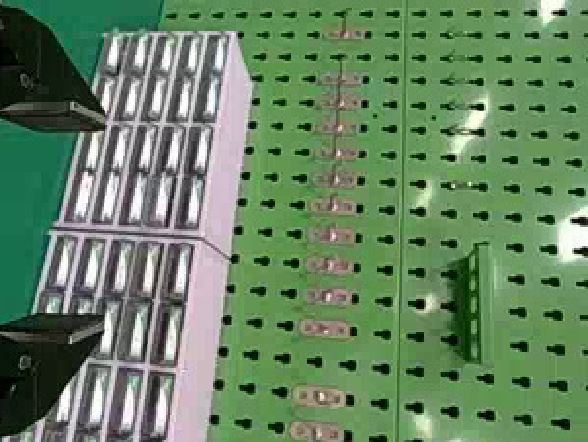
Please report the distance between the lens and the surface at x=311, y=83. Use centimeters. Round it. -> It's 82 centimeters away.
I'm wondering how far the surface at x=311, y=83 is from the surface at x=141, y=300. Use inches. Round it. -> My estimate is 20 inches.
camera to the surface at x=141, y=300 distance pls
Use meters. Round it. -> Roughly 0.54 meters from the viewpoint.
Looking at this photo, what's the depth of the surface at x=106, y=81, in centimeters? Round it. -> 65 centimeters from the camera.
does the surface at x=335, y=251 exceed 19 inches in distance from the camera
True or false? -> True
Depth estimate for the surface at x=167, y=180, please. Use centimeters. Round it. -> Close to 58 centimeters.
